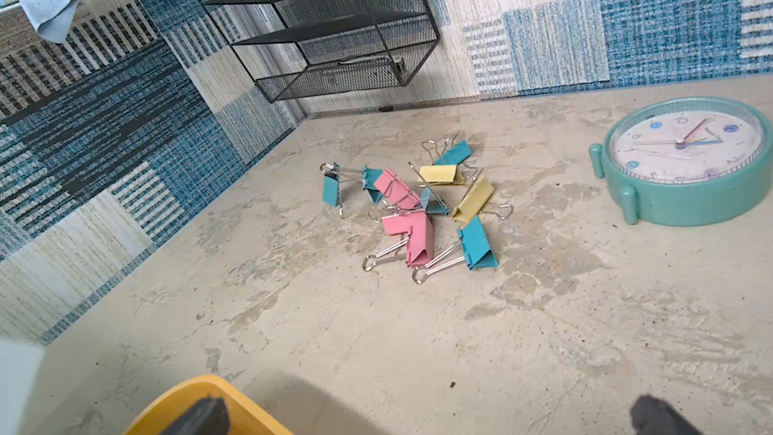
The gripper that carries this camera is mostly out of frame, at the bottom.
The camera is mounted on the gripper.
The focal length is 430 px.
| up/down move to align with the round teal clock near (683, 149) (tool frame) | down 2 in |
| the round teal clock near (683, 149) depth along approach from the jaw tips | 11 in |
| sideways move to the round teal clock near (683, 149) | right 8 in |
